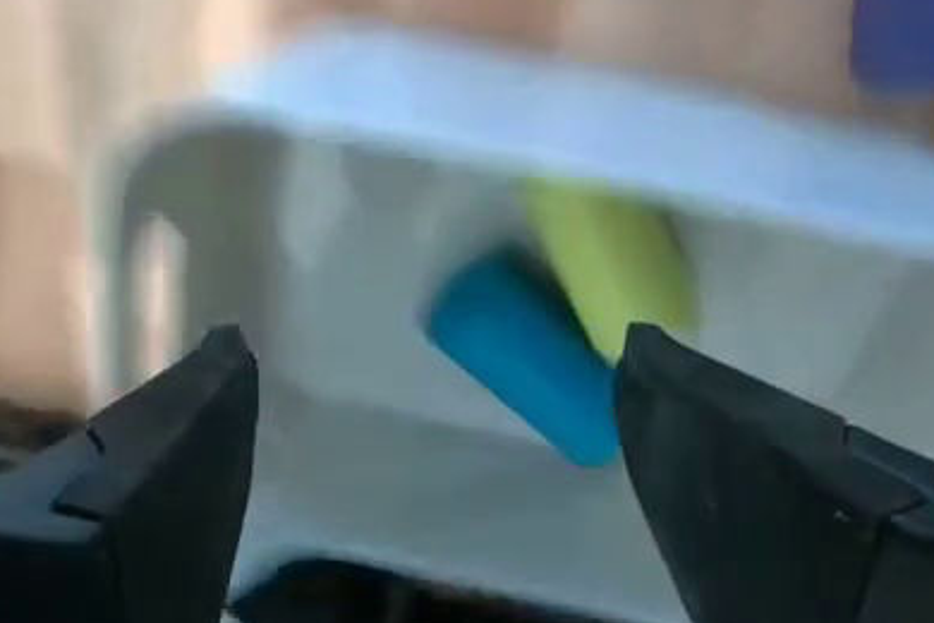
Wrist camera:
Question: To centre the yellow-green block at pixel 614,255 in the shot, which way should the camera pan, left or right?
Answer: right

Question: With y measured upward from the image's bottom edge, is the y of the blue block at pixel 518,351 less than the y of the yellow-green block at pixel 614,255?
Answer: yes

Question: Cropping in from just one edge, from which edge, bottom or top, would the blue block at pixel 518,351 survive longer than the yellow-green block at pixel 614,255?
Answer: top

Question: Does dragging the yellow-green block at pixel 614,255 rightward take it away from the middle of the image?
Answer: yes

